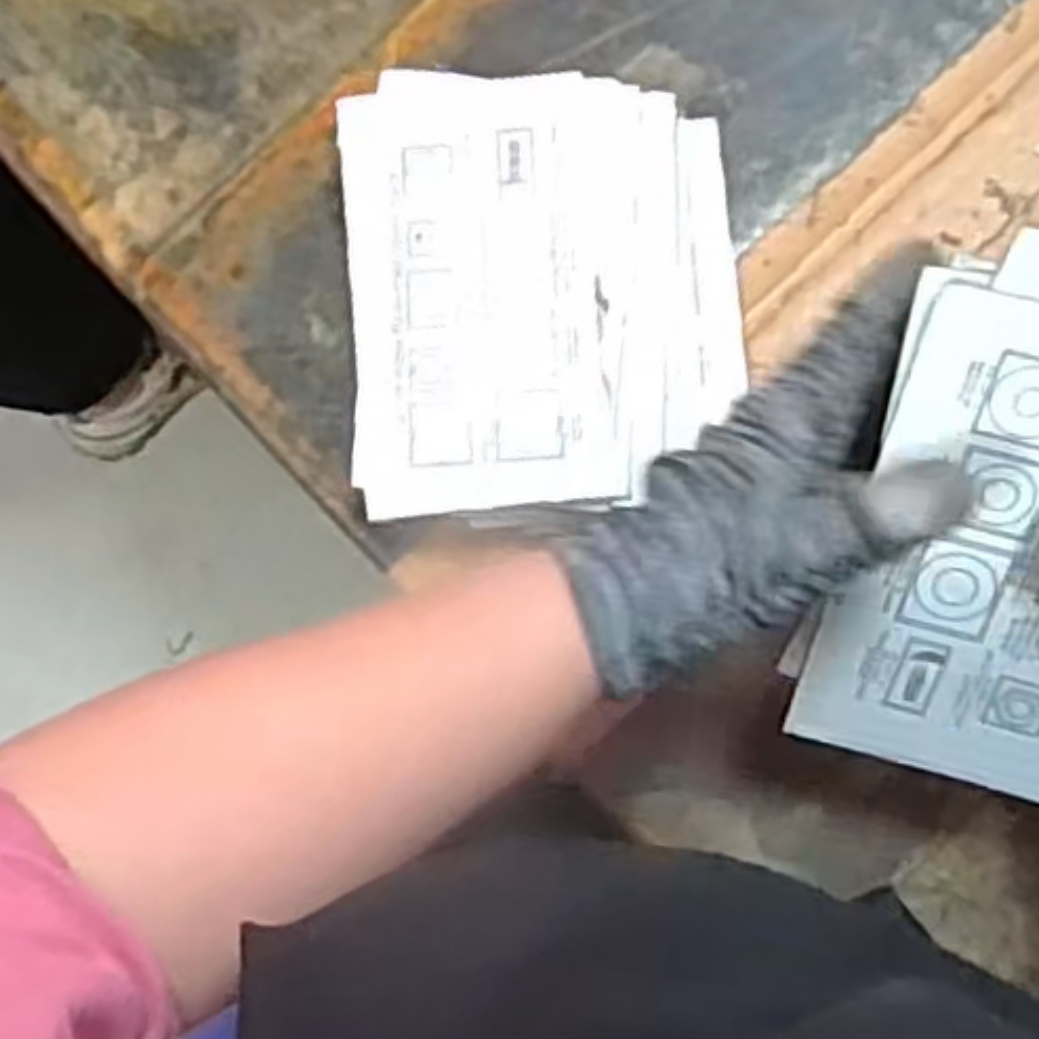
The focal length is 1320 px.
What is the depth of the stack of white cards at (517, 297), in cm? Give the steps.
Endpoints: (539, 74), (539, 511)
Real size ≈ 17.1 cm
Size in the image = 511 - 74 = 437 px
Distance from the camera = focal length · real size / size in the image = 1320 · 17.1 / 437 = 51.7 cm
